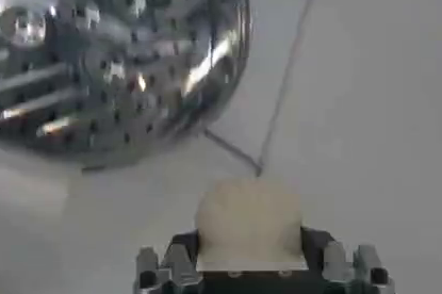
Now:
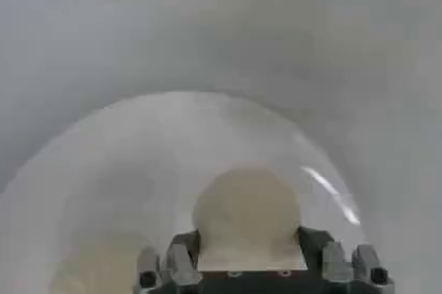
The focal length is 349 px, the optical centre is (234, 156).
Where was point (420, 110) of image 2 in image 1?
[130, 282]
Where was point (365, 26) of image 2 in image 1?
[100, 215]
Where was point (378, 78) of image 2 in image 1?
[100, 255]
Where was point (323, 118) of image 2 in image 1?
[40, 283]
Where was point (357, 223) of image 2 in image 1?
out of view
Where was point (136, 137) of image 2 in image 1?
out of view
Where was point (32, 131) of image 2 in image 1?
out of view
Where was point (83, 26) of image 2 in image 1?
out of view
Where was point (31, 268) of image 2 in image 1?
out of view
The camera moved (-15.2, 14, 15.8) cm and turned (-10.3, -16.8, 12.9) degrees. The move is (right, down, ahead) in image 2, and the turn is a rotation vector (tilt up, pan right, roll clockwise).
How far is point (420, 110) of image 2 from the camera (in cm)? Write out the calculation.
In image 1: (130, 282)
Lens distortion: small
Without the rotation = (130, 282) rotated by (10.3, 16.8, -12.9) degrees = (258, 219)
Disparity in x = 258 − 420 = -162 px
Pixels from centre = 258 − 234 = 24 px
Depth = (focal length × move right − pixels from centre × move ahead) ÷ disparity = (349 × (-15.2) − 24 × 15.8) ÷ (-162) = (-5304.8 − 379.2) ÷ (-162) = -5684 ÷ (-162) = 35.1 cm
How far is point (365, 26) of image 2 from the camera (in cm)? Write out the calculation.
In image 1: (100, 215)
Lens distortion: small
Without the rotation = (100, 215) rotated by (10.3, 16.8, -12.9) degrees = (217, 165)
Disparity in x = 217 − 365 = -148 px
Pixels from centre = 217 − 234 = -17 px
Depth = (focal length × move right − pixels from centre × move ahead) ÷ disparity = (349 × (-15.2) − (-17) × 15.8) ÷ (-148) = (-5304.8 − (-268.6)) ÷ (-148) = -5036.2 ÷ (-148) = 34.0 cm
